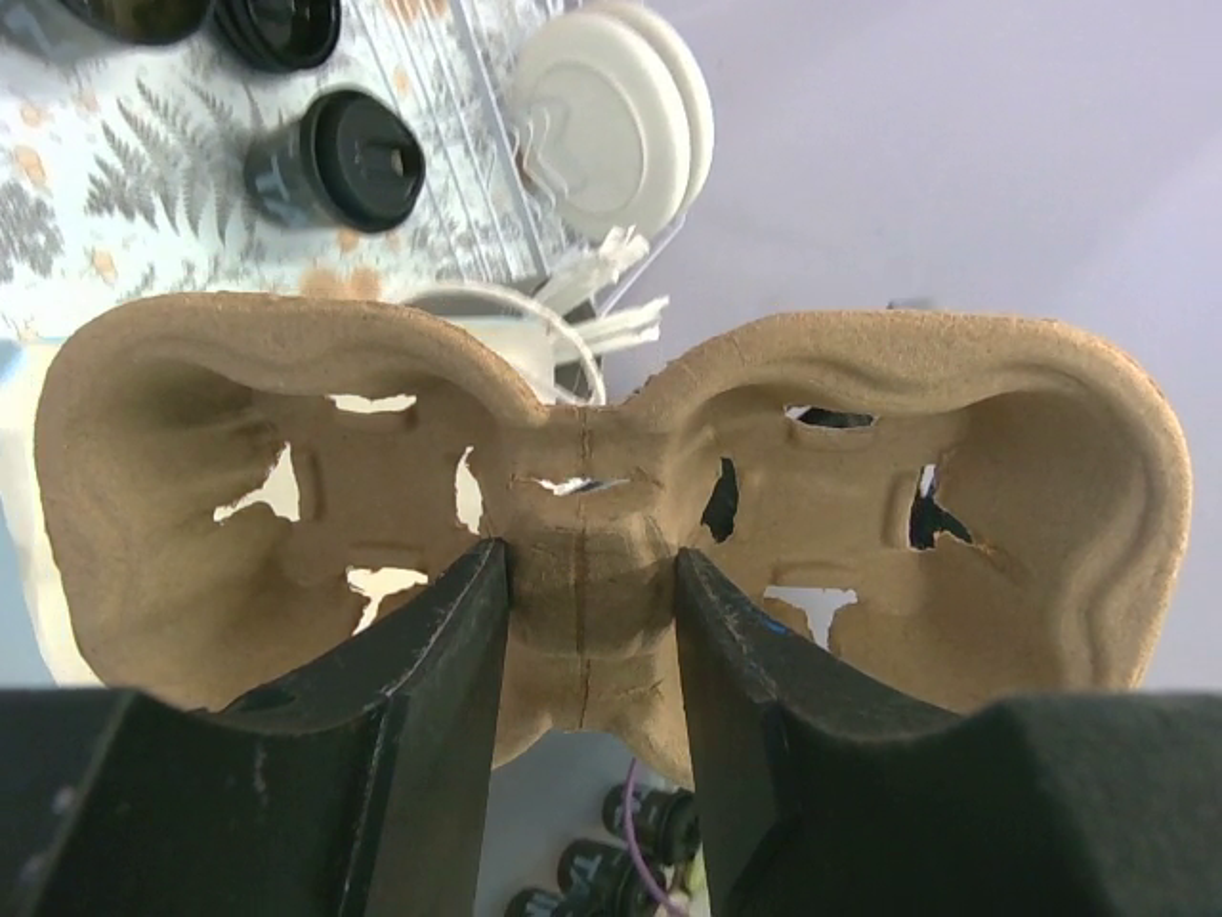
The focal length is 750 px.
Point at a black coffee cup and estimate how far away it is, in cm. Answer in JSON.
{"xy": [340, 167], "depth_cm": 44.4}
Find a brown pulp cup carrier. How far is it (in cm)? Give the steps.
Pixel: (176, 396)
Opposite edges: (47, 527), (1181, 557)
Size in pixels = √((1181 − 47)² + (557 − 527)²) = 1134 px
Real size ≈ 20.5 cm
Distance = focal length × real size ÷ size in pixels = 750 × 20.5 ÷ 1134 = 13.6 cm
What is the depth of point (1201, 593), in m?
0.653
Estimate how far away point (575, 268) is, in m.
0.505
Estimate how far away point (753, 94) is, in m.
0.772
